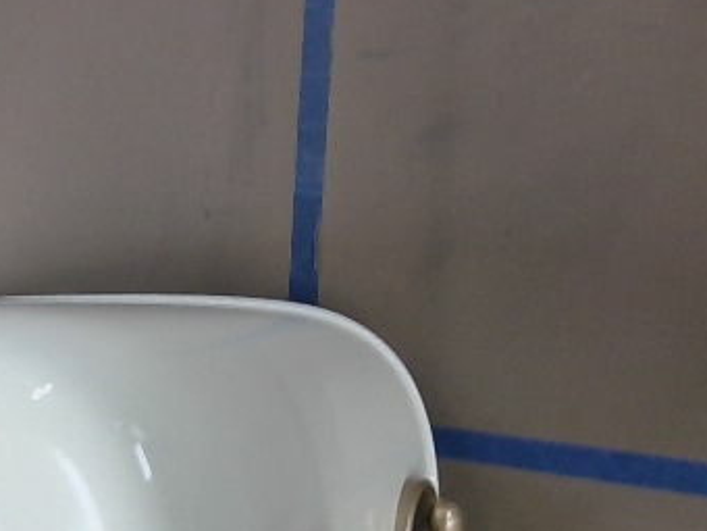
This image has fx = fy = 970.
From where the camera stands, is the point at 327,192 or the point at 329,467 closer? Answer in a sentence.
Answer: The point at 329,467 is closer to the camera.
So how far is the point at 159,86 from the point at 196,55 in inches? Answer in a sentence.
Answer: It's about 0.7 inches.
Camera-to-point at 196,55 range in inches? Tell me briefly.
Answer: Estimated at 12.9 inches.
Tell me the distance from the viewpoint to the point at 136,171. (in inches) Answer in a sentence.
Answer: It's 13.2 inches away.
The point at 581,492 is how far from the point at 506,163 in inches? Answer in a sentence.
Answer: They're about 4.0 inches apart.
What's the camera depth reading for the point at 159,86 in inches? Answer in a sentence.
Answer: The depth is 13.1 inches.
